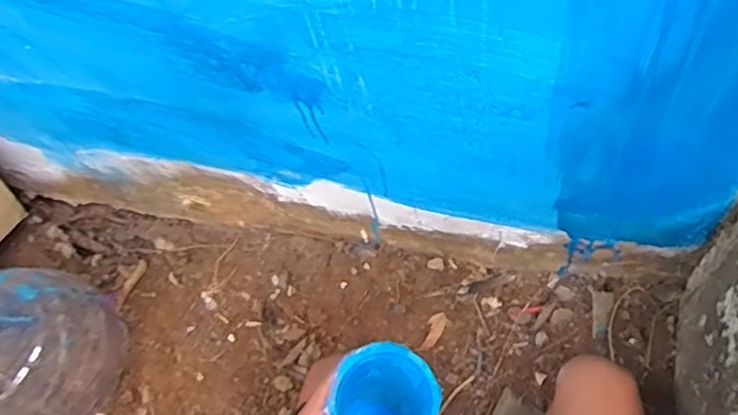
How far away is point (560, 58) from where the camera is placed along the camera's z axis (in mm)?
502

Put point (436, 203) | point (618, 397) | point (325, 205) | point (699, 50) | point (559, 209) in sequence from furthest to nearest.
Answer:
point (325, 205)
point (436, 203)
point (559, 209)
point (618, 397)
point (699, 50)

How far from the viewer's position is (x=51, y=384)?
0.95 metres

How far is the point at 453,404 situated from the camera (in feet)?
2.95

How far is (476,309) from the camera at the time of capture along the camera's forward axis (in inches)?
36.80

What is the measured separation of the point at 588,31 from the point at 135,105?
0.55m

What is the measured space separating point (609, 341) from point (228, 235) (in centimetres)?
61.0

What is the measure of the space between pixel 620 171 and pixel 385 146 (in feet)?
0.87

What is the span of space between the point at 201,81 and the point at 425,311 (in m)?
0.48

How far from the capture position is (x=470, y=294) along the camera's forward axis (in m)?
0.95

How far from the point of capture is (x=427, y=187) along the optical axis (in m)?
0.80

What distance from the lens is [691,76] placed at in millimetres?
473

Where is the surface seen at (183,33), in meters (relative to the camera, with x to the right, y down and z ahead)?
(-0.176, -0.170, 0.618)

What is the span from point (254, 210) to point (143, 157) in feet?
0.59

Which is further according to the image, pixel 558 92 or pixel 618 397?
pixel 618 397

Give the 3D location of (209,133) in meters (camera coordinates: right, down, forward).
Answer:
(-0.198, -0.097, 0.823)

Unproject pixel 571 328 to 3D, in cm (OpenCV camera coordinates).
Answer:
(29.2, 17.0, 87.0)

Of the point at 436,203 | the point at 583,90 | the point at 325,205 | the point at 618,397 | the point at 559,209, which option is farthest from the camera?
the point at 325,205

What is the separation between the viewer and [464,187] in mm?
783

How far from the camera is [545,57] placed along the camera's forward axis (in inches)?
19.91

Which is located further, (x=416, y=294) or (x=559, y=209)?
(x=416, y=294)

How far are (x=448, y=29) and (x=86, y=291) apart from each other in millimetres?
780

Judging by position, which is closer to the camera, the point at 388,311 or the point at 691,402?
the point at 691,402
